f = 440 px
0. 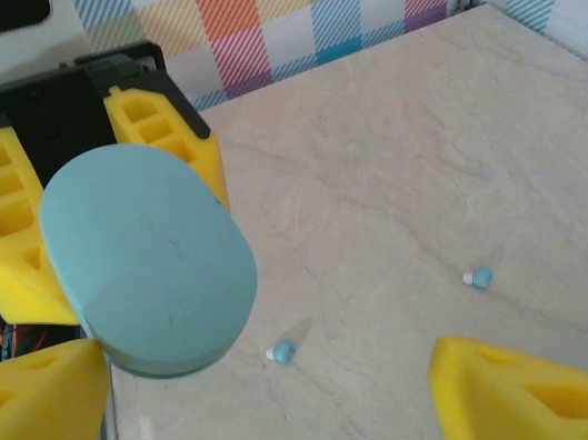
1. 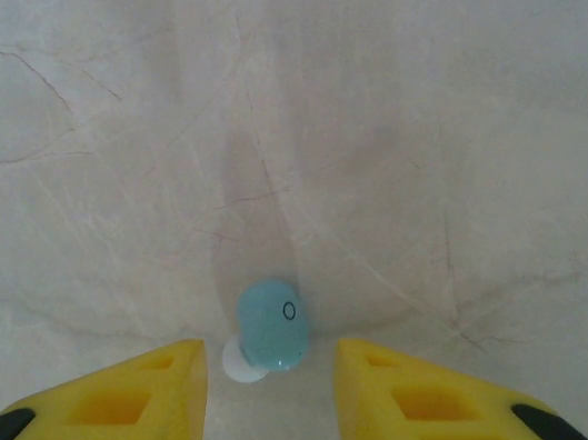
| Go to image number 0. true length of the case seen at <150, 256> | 5.9cm |
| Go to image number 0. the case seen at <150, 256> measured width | 4.0cm |
